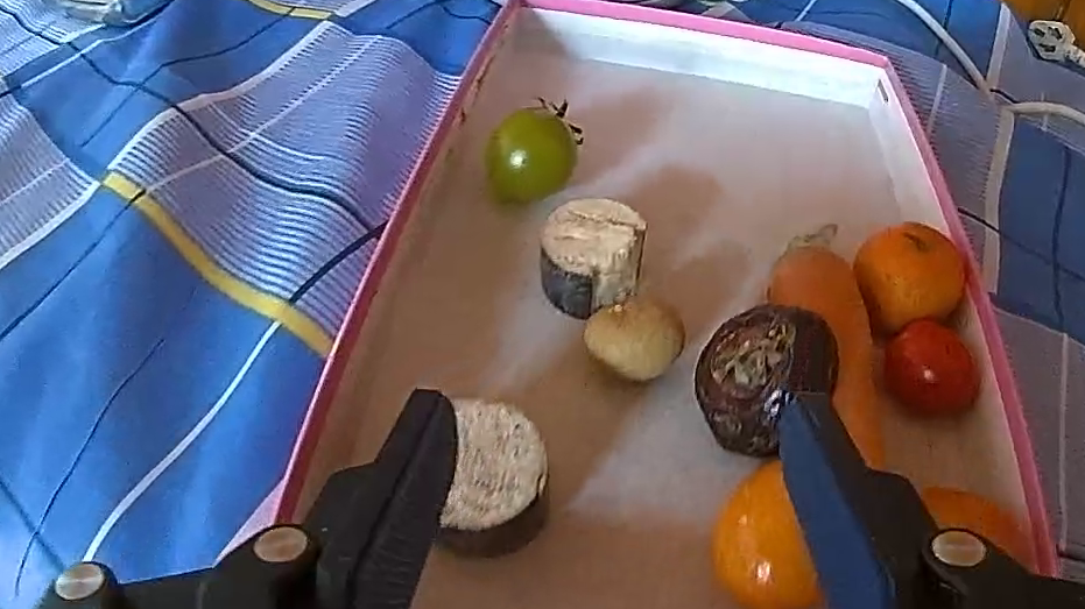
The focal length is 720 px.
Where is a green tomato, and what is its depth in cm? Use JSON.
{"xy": [535, 143], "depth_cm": 24.3}
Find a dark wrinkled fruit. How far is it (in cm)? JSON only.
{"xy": [768, 353], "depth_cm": 17.7}
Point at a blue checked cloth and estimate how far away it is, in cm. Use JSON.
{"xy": [82, 253], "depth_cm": 20.9}
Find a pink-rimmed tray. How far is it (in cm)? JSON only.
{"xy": [748, 137], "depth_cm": 30.4}
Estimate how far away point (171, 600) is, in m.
0.064
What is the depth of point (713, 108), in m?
0.318
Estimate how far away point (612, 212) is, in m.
0.222
